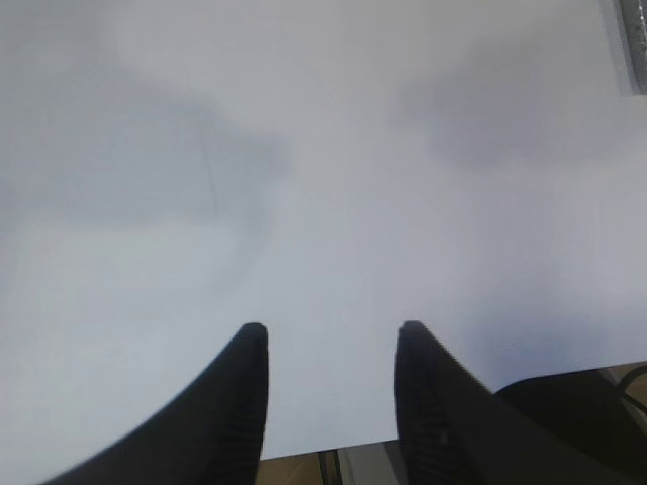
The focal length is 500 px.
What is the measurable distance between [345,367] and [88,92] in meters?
0.20

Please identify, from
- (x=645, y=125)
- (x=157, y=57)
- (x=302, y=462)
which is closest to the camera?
(x=157, y=57)

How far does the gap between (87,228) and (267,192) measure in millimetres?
95

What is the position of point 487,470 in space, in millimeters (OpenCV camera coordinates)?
(21, 31, 63)

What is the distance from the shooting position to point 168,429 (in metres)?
0.07

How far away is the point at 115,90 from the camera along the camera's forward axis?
0.833 feet

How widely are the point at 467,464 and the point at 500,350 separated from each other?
0.23m

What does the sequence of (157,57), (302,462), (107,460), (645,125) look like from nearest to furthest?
1. (107,460)
2. (157,57)
3. (645,125)
4. (302,462)

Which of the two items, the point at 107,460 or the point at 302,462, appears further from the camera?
the point at 302,462

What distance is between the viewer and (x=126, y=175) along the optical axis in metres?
0.26

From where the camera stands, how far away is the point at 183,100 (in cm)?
25.7

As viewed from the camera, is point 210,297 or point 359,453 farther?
point 359,453

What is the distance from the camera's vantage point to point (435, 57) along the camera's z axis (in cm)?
26.4

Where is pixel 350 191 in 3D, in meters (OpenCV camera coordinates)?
(0.015, -0.018, 0.268)

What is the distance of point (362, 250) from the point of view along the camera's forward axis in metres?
0.27

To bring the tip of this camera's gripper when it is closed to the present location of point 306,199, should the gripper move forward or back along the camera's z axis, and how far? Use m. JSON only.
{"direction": "forward", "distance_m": 0.146}

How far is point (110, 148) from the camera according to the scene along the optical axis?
0.26m

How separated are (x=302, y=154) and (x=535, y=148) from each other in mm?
127

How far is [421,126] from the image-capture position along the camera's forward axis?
267mm

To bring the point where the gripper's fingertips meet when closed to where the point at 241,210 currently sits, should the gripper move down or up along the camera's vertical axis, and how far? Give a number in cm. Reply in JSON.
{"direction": "up", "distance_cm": 4.0}

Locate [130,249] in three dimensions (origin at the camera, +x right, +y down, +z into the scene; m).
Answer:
(-0.101, 0.012, 0.263)

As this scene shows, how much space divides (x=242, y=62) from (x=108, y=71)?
0.07 meters

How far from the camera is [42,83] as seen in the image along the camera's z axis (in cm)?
25.1

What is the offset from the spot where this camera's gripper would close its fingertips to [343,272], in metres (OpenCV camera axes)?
(0.009, -0.006, 0.152)

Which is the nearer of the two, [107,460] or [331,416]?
[107,460]

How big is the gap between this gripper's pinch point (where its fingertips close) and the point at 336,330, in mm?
158

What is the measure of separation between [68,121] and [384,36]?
0.17m
